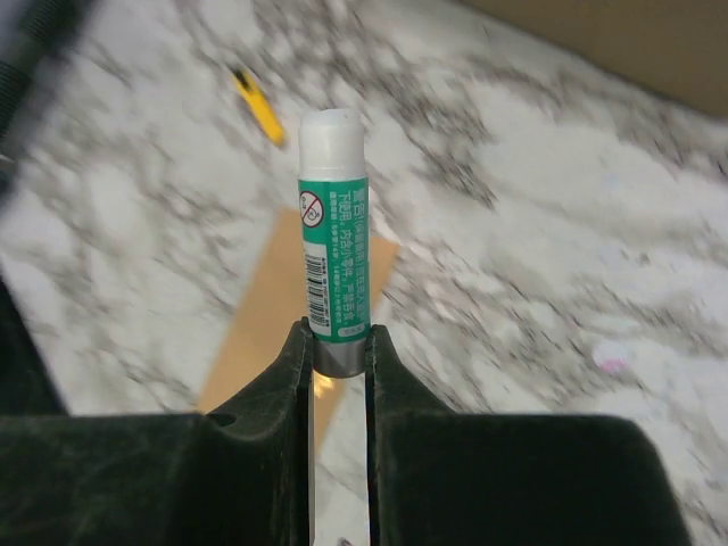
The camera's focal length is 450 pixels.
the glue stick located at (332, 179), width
1.7 centimeters
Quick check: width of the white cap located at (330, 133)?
1.7 centimeters
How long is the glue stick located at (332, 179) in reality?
7.5 centimeters
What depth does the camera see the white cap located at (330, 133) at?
11.2 centimeters
